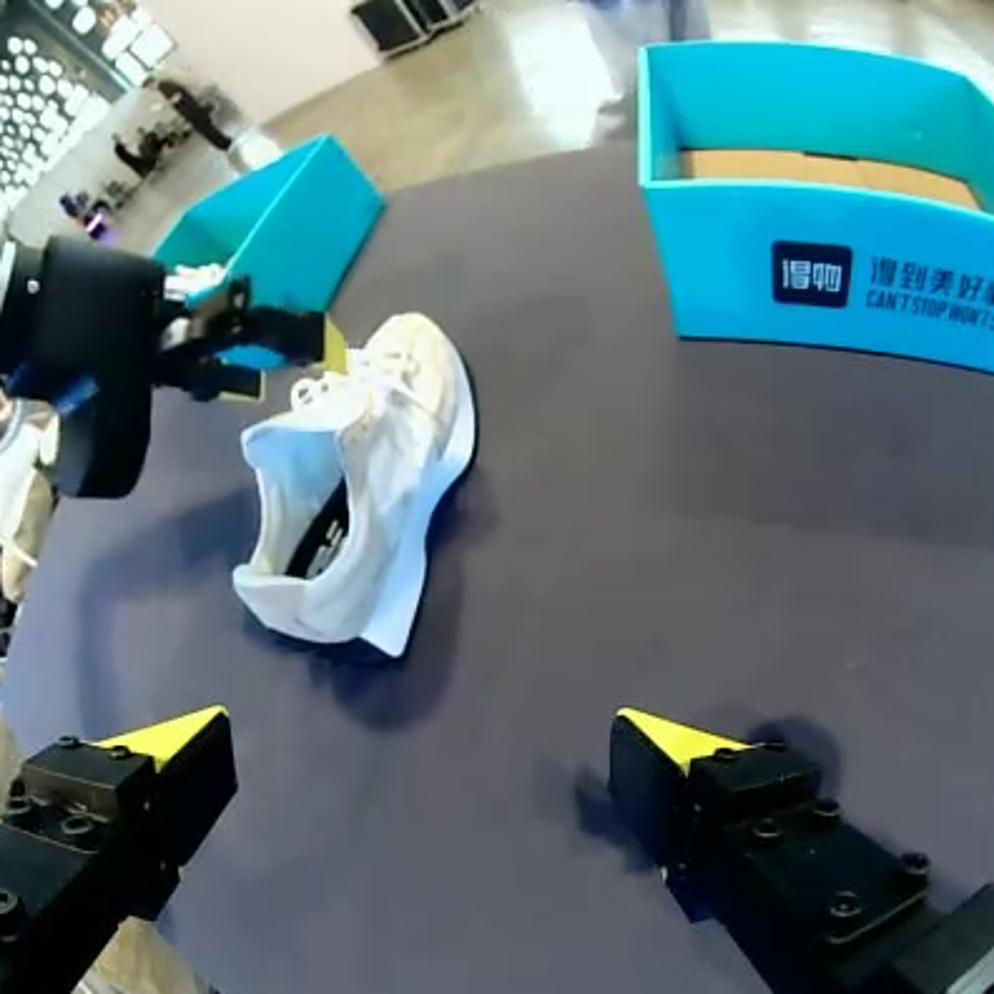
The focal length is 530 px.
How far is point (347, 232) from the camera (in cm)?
60.5
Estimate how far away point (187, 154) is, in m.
5.04
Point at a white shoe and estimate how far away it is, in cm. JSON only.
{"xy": [357, 463], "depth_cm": 32.5}
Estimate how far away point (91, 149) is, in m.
4.52
